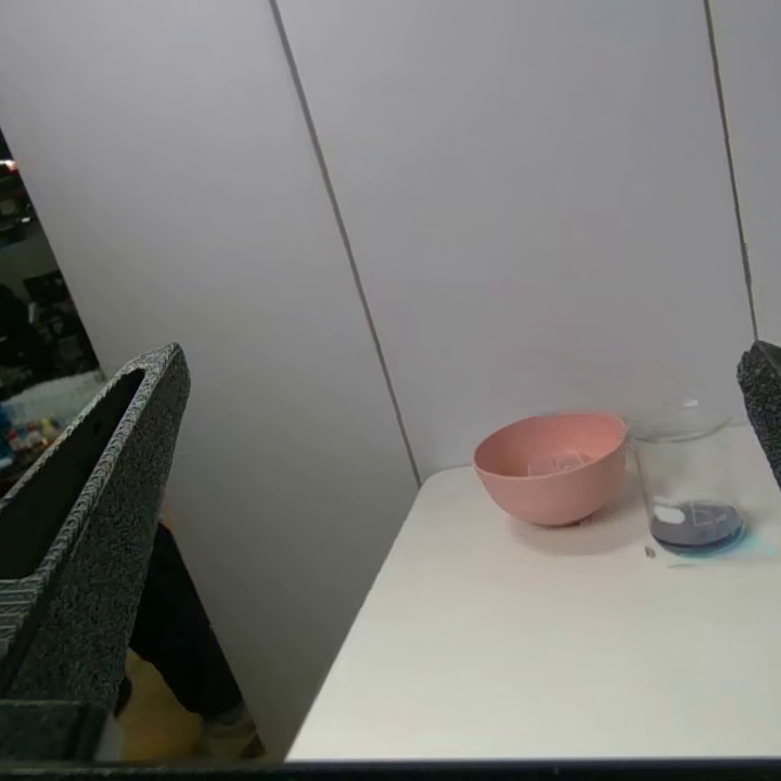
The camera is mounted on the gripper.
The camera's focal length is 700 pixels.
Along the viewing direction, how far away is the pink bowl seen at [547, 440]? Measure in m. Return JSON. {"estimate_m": 0.731}
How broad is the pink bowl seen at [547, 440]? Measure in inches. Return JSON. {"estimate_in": 5.3}
